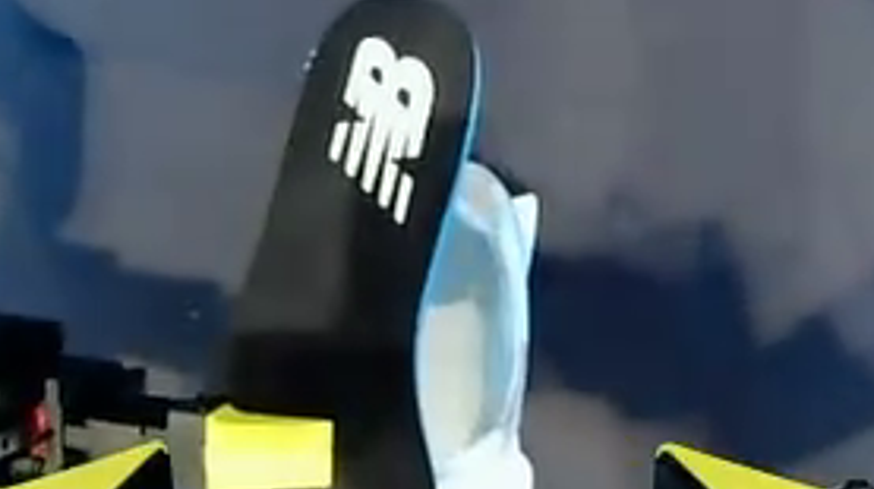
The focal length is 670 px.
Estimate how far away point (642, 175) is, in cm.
39.9
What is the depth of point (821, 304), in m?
0.37
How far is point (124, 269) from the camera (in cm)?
45.0
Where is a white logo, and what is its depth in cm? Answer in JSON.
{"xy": [392, 86], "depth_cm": 21.8}
